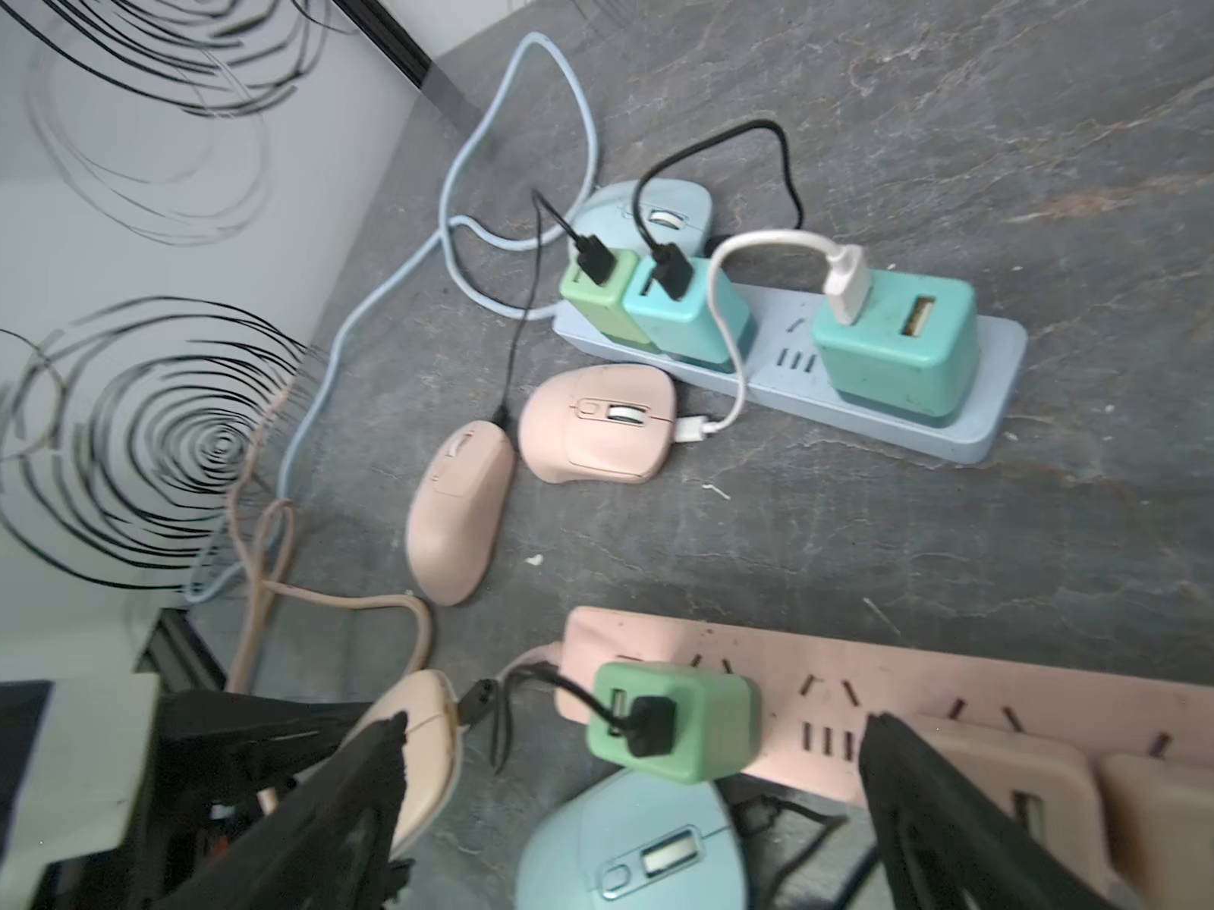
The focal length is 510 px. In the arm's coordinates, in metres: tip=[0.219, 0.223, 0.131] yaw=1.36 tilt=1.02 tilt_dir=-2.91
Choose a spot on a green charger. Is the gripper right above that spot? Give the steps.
Green charger: at (715, 704)
Going straight down, the gripper lands at: (805, 723)
Error right in the image ~ -0.012 m
Error up in the image ~ 0.006 m
Image right, in the arm's axes = (cos(yaw), sin(yaw)) = (cos(1.36), sin(1.36)) = (0.209, 0.978)
Image up, in the arm's axes = (-sin(yaw), cos(yaw)) = (-0.978, 0.209)
Move = error right * image right + error up * image up = -0.012 * (0.209, 0.978) + 0.006 * (-0.978, 0.209) = (-0.008, -0.010) m
New position = tip + move = (0.219, 0.223) + (-0.008, -0.010) = (0.211, 0.213) m
Distance to move = sqrt((-0.008)**2 + (-0.010)**2) = 0.013 m
Lined up (within 0.02 m)? 0.013 < 0.02, so yes
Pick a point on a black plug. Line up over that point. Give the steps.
Black plug: at (652, 728)
Going straight down, the gripper lands at: (805, 723)
Error right in the image ~ -0.023 m
Error up in the image ~ 0.000 m
Image right, in the arm's axes = (cos(yaw), sin(yaw)) = (cos(1.36), sin(1.36)) = (0.209, 0.978)
Image up, in the arm's axes = (-sin(yaw), cos(yaw)) = (-0.978, 0.209)
Move = error right * image right + error up * image up = -0.023 * (0.209, 0.978) + 0.000 * (-0.978, 0.209) = (-0.005, -0.022) m
New position = tip + move = (0.219, 0.223) + (-0.005, -0.022) = (0.214, 0.201) m
Distance to move = sqrt((-0.005)**2 + (-0.022)**2) = 0.023 m
Lined up before moving (within 0.02 m)? 0.023 >= 0.02, so no
